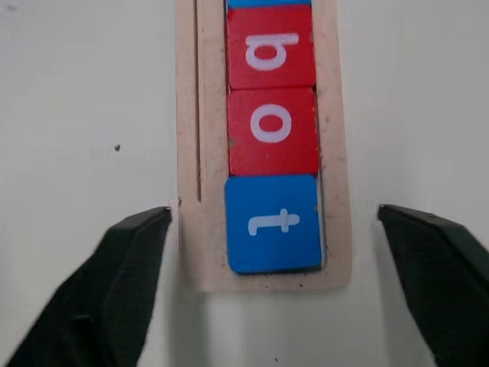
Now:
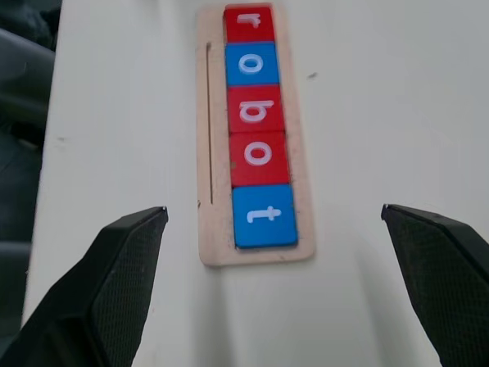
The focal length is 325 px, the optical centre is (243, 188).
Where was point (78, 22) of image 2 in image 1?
out of view
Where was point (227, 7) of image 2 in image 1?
out of view
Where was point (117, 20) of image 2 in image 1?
out of view
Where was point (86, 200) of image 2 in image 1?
[55, 135]
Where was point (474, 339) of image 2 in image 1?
on the gripper
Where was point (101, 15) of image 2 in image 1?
out of view
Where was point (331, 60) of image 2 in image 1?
out of view
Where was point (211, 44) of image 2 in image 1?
out of view
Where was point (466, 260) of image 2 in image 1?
on the gripper
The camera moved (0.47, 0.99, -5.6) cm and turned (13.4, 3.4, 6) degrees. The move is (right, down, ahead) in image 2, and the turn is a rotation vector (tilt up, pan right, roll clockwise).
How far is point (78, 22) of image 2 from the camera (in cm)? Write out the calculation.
Match in image 1: out of view, so can't triangulate
Estimated depth ≈ 21.9 cm
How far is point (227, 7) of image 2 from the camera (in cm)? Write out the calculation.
Match in image 1: out of view, so can't triangulate
Estimated depth ≈ 21.9 cm
